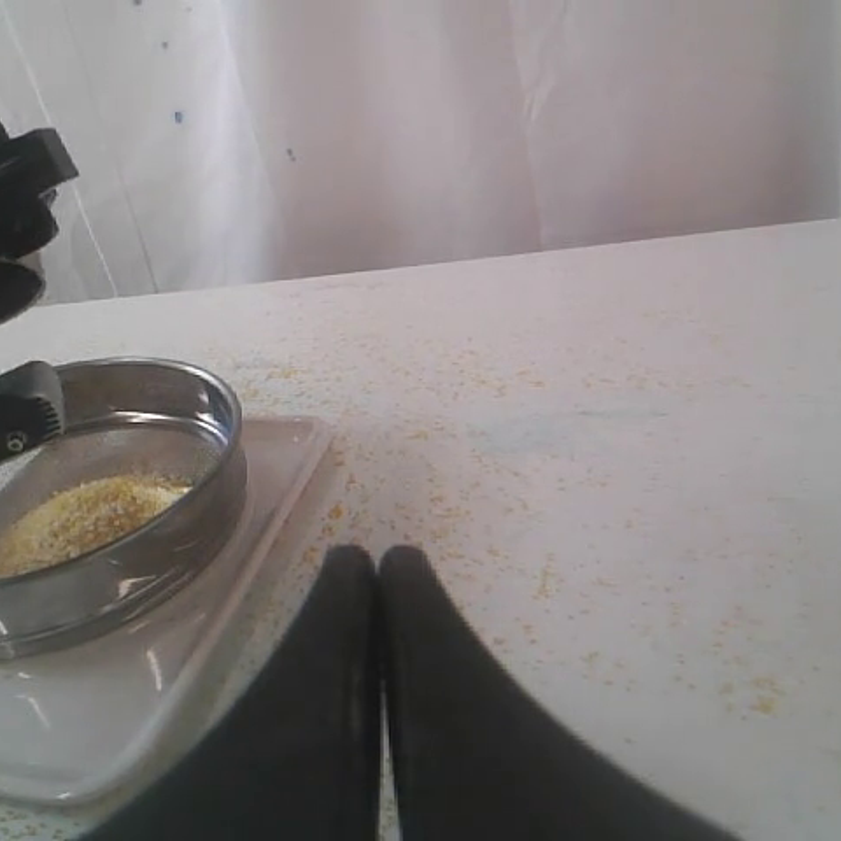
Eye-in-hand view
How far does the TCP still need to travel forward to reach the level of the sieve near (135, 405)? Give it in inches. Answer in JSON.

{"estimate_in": 16.0}

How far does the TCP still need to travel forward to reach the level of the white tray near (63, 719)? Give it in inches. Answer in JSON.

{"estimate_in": 7.4}

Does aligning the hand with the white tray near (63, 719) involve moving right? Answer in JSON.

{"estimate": false}

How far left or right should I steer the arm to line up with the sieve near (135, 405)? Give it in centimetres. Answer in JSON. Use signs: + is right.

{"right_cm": -13.7}

